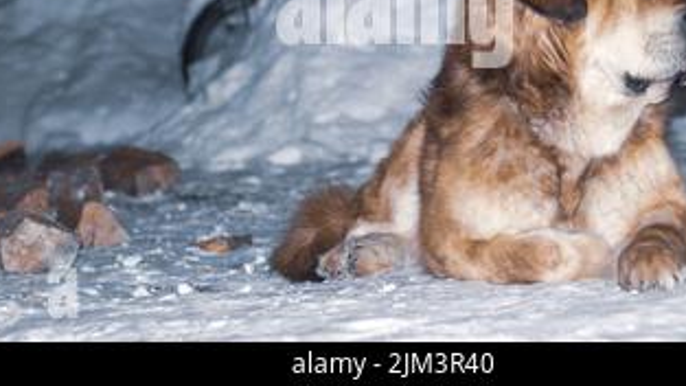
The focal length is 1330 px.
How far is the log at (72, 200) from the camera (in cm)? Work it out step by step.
Endpoints: (72, 166), (72, 230)
Physical size ~ 31.8 cm
Apparent size = 230 - 166 = 64 px
Distance from the camera = focal length * physical size / apparent size = 1330 * 31.8 / 64 = 660.8 cm
